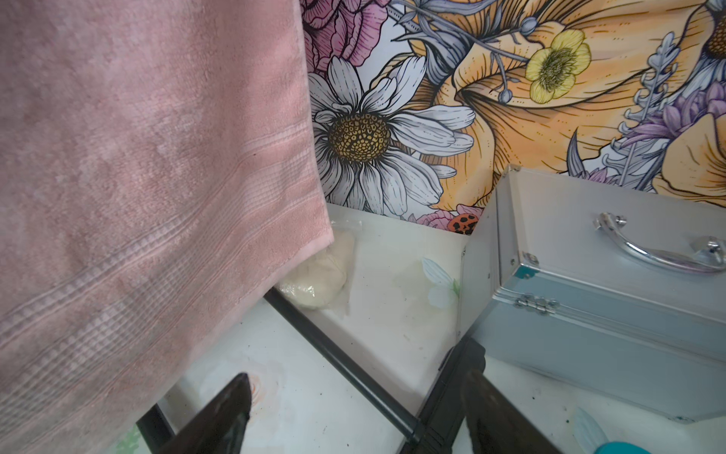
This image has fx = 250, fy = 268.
Which side would I find the pink towel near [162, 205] on relative to my fingers, left or right?
left

In which direction and by how much should the end effector translate sideways to align with the metal case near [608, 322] in millimeters? A rough figure will do.
221 to the right

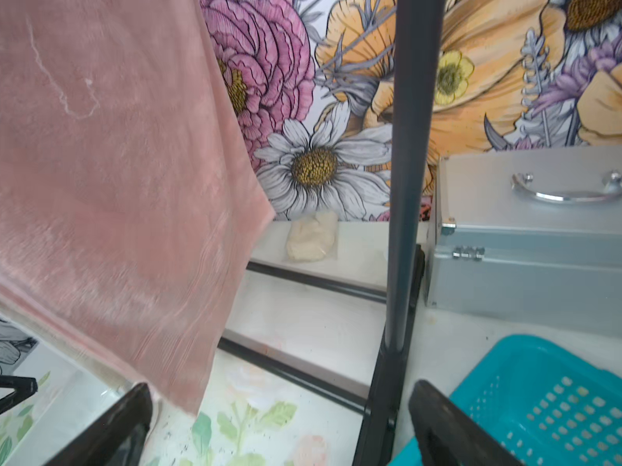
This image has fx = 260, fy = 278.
Which side would I find the metal case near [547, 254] on relative to my fingers, left or right?
right

In which direction and by how much should the end effector translate sideways to align with the teal basket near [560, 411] in millimeters? A rough figure will do.
281 to the right

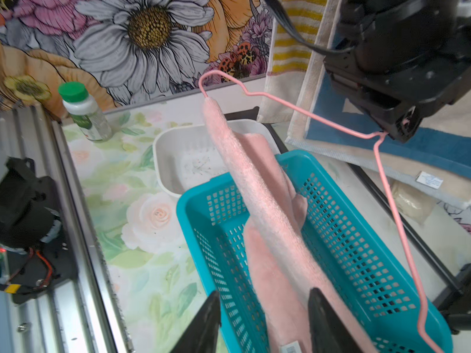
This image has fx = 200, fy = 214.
Which side would I find the striped towel near [296, 59] on relative to my fingers, left or right?
right

In which direction and by how much should the end effector translate sideways to align with the basket near [370, 280] in millimeters? A rough figure will do.
175 to the right

